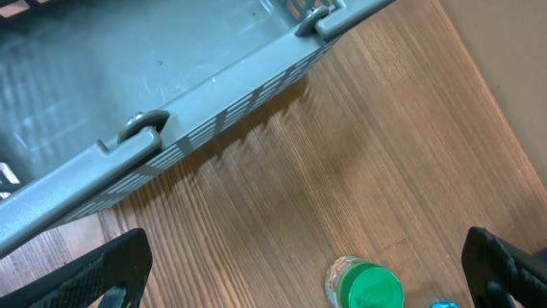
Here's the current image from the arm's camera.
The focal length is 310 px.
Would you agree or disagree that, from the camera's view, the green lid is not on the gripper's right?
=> disagree
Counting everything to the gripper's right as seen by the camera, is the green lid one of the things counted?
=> yes
